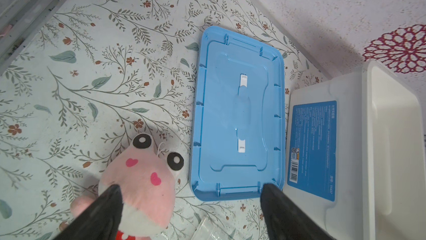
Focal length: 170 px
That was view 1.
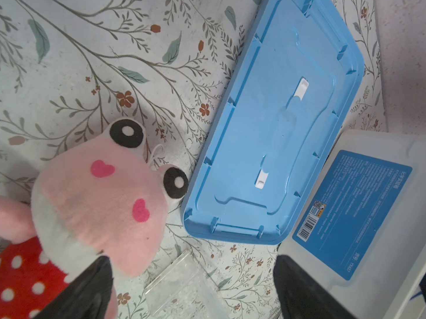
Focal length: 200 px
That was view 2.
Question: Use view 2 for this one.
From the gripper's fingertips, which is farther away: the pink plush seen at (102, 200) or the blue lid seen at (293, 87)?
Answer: The blue lid.

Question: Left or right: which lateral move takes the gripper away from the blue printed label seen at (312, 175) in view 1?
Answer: Left.

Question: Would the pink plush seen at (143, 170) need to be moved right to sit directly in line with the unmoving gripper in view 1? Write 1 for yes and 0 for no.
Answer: 1

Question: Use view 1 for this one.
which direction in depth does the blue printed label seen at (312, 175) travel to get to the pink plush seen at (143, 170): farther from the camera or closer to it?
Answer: Closer.

